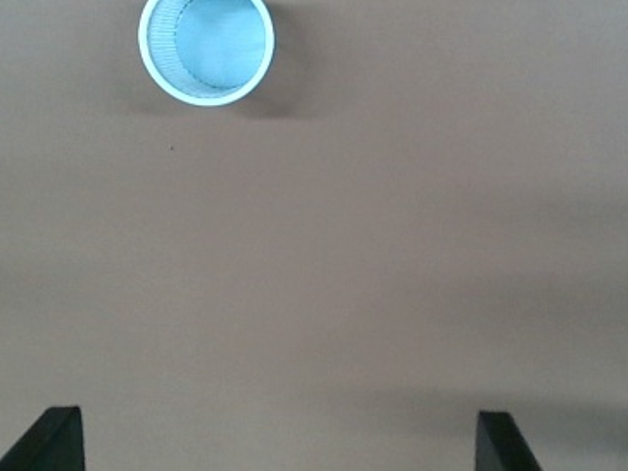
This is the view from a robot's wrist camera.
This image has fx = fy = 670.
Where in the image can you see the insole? I can't find the insole in this picture.
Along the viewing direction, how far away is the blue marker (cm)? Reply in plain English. This photo doesn't show any blue marker.
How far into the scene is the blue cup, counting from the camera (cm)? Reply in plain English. The blue cup has a depth from the camera of 52.8 centimeters.
